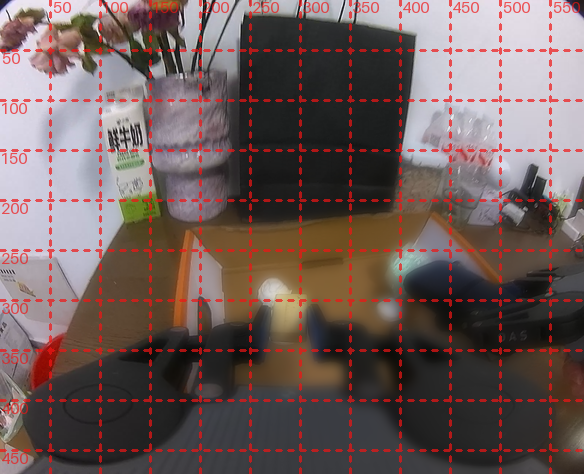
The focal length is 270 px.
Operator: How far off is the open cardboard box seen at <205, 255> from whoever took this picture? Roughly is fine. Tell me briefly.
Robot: Roughly 30 cm from the viewpoint.
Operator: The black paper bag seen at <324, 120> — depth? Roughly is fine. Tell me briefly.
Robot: It's roughly 37 cm from the lens.
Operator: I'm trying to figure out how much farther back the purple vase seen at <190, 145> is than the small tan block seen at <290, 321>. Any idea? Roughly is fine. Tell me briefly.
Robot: The gap is 20 cm.
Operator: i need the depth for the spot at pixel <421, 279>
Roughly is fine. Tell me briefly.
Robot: Estimated at 24 cm.
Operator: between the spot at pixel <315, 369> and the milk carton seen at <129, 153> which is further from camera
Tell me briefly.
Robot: The milk carton seen at <129, 153> is more distant.
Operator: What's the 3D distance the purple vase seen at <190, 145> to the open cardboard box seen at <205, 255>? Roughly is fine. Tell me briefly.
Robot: 17 cm
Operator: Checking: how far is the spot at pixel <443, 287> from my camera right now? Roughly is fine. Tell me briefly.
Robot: About 22 cm.
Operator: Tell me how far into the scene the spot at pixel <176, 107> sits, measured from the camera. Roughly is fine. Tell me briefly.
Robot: It's about 32 cm away.
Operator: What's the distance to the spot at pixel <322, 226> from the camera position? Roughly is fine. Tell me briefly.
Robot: The depth is 33 cm.
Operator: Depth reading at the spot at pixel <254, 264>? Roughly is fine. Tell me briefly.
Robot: The depth is 35 cm.
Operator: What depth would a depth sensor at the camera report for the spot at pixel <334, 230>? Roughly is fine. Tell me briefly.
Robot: The camera is 34 cm from the spot at pixel <334, 230>.
